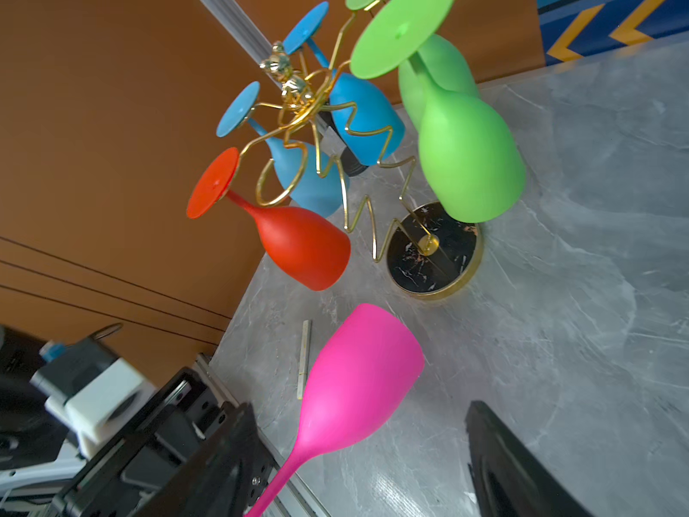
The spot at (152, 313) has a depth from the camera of 717 millimeters.
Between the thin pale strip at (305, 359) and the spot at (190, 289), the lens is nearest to the thin pale strip at (305, 359).
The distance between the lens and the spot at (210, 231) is 770 millimeters.
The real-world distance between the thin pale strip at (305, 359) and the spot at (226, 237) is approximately 422 millimeters.
